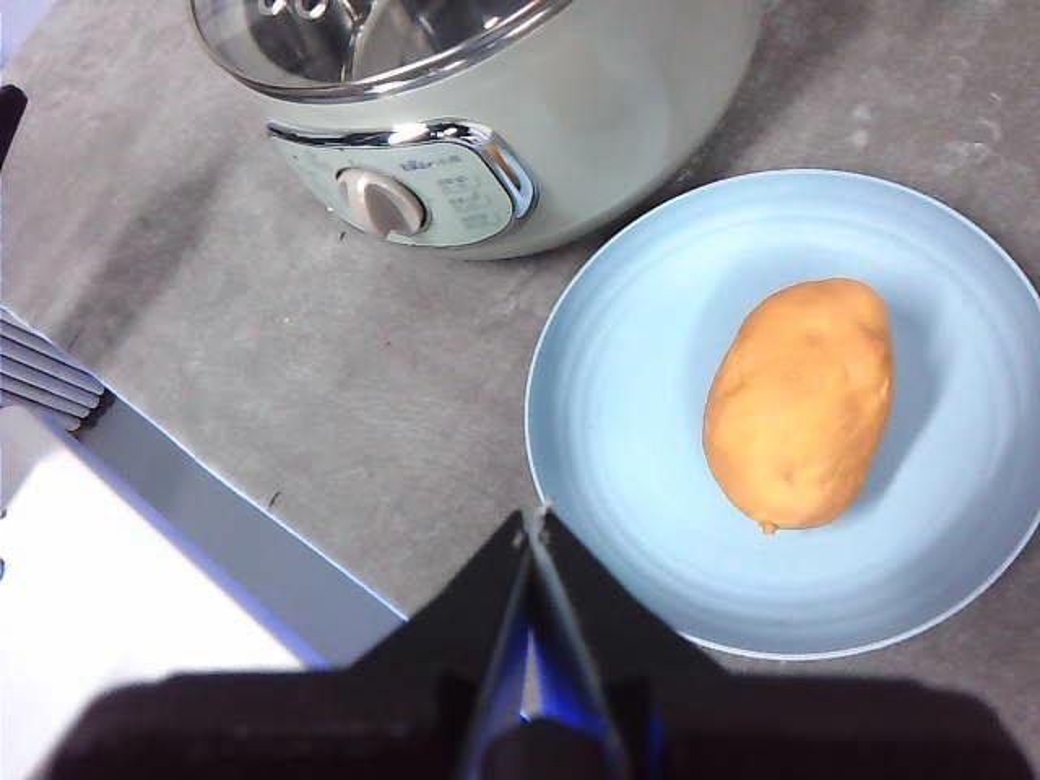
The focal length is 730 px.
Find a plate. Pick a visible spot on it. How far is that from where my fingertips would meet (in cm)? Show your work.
Where the fingertips would meet: at (532, 529), depth ≈ 13.4 cm
Plate: at (650, 489), depth ≈ 31.1 cm
Ahead = object depth − fingertip depth = 31.1 − 13.4 = 17.7 cm
Right of the fingertips ≈ 5.0 cm
Down from the fingertips ≈ 1.8 cm
Total distance = √(ahead² + right² + down²) = √(17.7² + 5.0² + 1.8²) = 18.5 cm
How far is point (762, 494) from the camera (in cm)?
25.3
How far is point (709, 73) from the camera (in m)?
0.309
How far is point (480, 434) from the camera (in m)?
0.356
